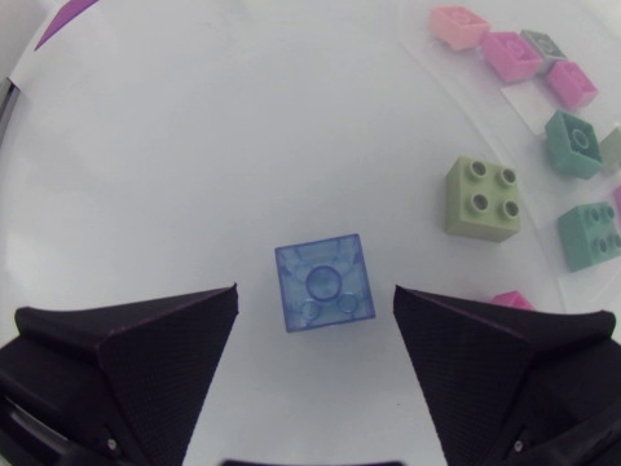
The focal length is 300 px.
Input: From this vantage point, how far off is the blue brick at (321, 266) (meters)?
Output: 0.105 m
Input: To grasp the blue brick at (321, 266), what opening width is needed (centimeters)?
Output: 3.1 cm
